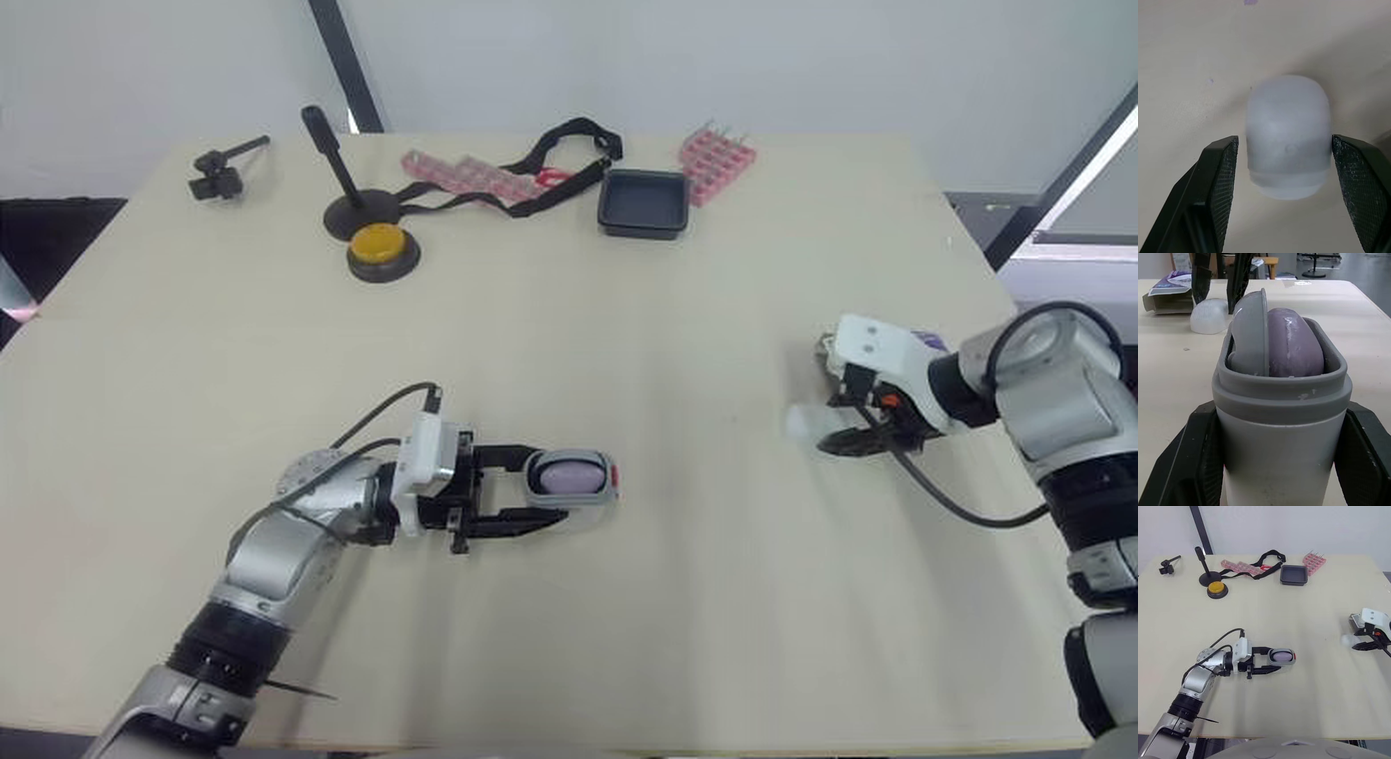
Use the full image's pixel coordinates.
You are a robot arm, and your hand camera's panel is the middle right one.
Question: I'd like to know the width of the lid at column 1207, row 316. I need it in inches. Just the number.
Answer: 1.8

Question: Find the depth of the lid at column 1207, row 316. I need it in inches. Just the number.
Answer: 11.9

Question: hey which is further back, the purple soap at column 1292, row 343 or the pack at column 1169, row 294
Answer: pack

